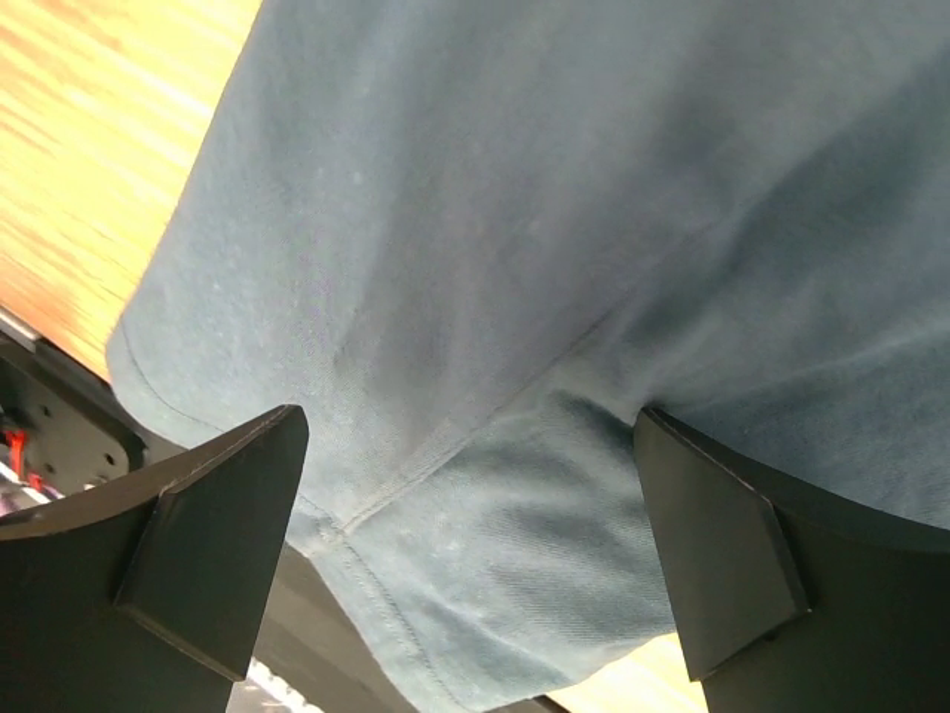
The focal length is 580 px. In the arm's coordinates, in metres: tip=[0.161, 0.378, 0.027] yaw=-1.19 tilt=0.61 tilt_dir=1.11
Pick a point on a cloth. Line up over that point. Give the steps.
Cloth: pixel (472, 230)
Going straight down, the gripper lands at: (479, 411)
Error right in the image ≈ -0.005 m
Error up in the image ≈ 0.046 m
Image right, in the arm's axes = (cos(yaw), sin(yaw)) = (cos(-1.19), sin(-1.19)) = (0.372, -0.928)
Image up, in the arm's axes = (-sin(yaw), cos(yaw)) = (0.928, 0.372)
Move = error right × image right + error up × image up = -0.005 × (0.372, -0.928) + 0.046 × (0.928, 0.372) = (0.041, 0.022) m
Target = tip + move = (0.161, 0.378) + (0.041, 0.022) = (0.202, 0.400) m
Distance to move = √(0.041² + 0.022²) = 0.047 m
Already lined up (within 0.02 m)? 0.047 ≥ 0.02, so no
